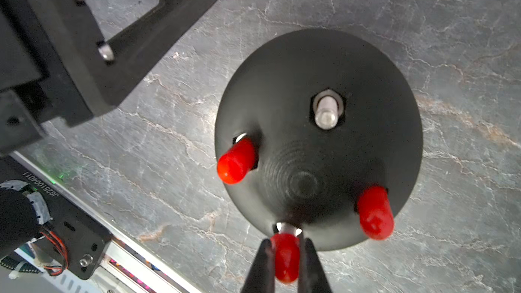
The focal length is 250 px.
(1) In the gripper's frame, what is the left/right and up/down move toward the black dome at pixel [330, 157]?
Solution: Slide 1.8 cm right and 2.8 cm up.
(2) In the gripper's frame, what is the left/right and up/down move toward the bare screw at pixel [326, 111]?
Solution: Slide 1.5 cm right and 4.6 cm up.
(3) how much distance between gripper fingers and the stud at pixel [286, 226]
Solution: Approximately 1.1 cm.
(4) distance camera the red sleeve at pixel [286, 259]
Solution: The camera is 8.9 cm from the red sleeve at pixel [286, 259].
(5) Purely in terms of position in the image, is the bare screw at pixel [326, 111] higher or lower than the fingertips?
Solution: In the image, the bare screw at pixel [326, 111] appears higher than the fingertips.
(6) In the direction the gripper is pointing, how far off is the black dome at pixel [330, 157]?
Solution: 2.0 cm ahead.
